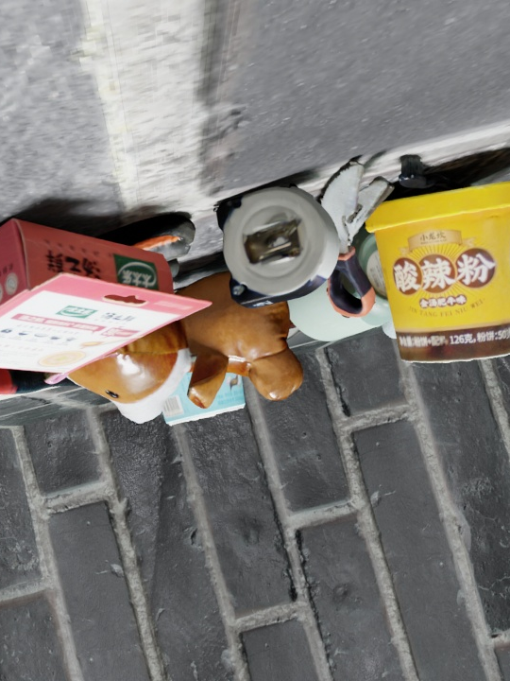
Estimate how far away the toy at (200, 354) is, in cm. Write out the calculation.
Edge pixels: (69, 374), (286, 338)
Real span ≈ 17.3 cm
Apparent span = √((286 - 69)² + (374 - 338)²) = 220 px
Focal length ≈ 870 px
Distance from the camera = focal length × real span / apparent span = 870 × 17.3 / 220 = 68.4 cm
